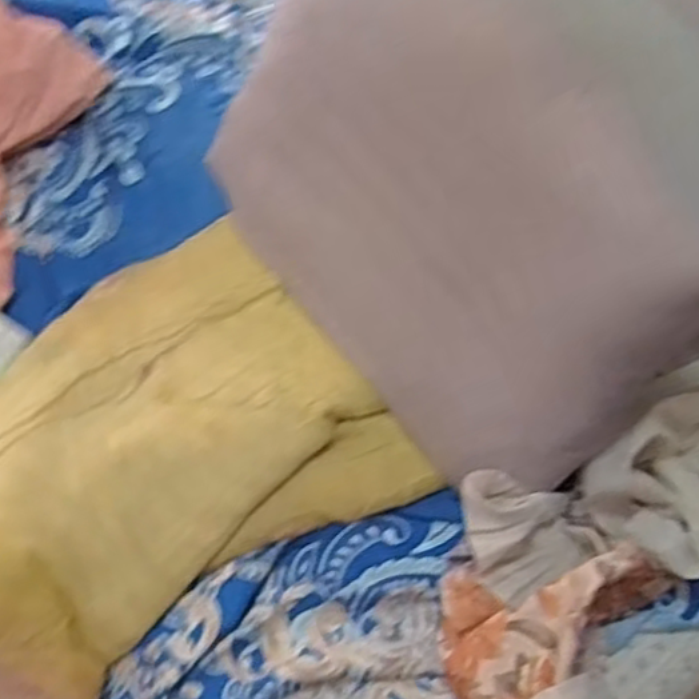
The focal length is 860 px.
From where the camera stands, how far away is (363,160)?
3.322ft

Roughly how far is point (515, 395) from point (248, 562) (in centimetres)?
34.5

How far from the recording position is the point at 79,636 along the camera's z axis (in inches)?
34.65

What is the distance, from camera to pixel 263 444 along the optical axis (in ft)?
3.156

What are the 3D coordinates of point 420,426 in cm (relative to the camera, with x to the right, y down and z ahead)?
(8.3, 9.3, 101.6)

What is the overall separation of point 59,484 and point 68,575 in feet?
0.328

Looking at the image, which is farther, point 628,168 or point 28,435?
point 28,435

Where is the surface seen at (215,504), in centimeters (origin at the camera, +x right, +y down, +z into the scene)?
(-14.9, 17.4, 93.8)

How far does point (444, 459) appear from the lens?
3.256 ft

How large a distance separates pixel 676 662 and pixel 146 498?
1.976 ft

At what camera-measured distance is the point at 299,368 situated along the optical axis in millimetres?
1010

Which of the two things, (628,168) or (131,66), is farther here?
(131,66)

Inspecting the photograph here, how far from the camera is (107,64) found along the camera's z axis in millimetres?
1361

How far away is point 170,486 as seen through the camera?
3.076 ft

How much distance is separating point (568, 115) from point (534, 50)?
0.088 metres

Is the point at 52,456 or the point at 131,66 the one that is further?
the point at 131,66

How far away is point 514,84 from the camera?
818 millimetres

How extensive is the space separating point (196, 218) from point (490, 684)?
0.742 m

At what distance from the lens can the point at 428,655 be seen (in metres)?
0.895

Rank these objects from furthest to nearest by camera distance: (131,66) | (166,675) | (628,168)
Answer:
(131,66) → (166,675) → (628,168)

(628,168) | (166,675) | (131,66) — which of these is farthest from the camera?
(131,66)

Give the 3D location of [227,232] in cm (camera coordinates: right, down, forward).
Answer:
(-16.0, -14.8, 113.5)

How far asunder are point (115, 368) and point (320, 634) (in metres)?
0.389
